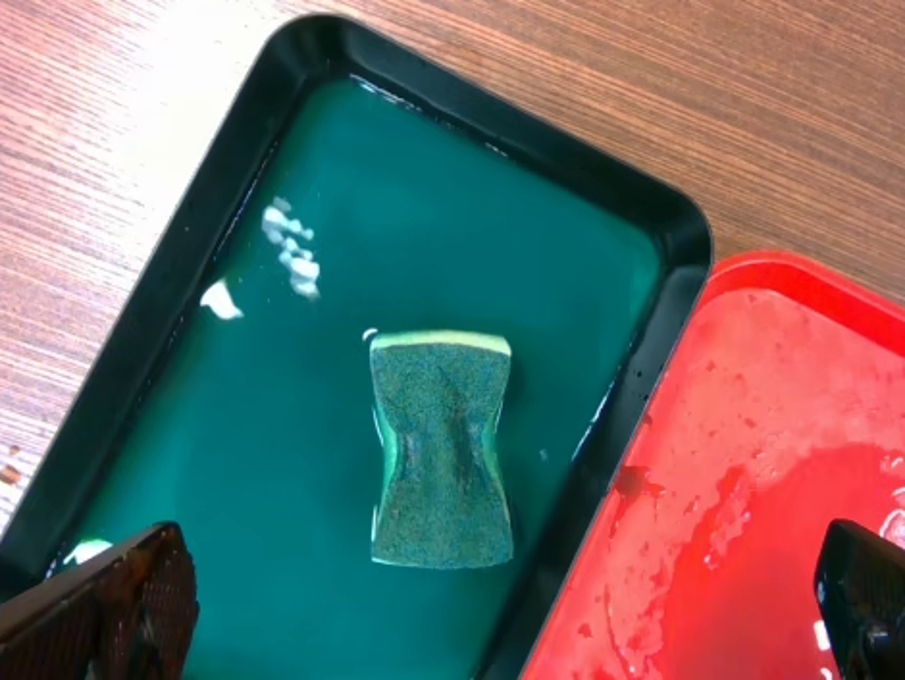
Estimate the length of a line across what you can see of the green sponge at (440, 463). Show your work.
Physical size ~ 9.0 cm
Edge pixels: (439, 330), (442, 569)
Size in pixels = sqrt((442 - 439)**2 + (569 - 330)**2) = 239 px
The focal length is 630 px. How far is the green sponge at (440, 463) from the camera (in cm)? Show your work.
Depth = focal length * physical size / size in pixels = 630 * 9.0 / 239 = 23.7 cm
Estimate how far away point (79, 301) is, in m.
0.254
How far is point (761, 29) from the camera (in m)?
0.291
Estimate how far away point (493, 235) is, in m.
0.270
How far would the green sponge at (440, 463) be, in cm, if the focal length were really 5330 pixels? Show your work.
Depth = focal length * physical size / size in pixels = 5330 * 9.0 / 239 = 200.7 cm
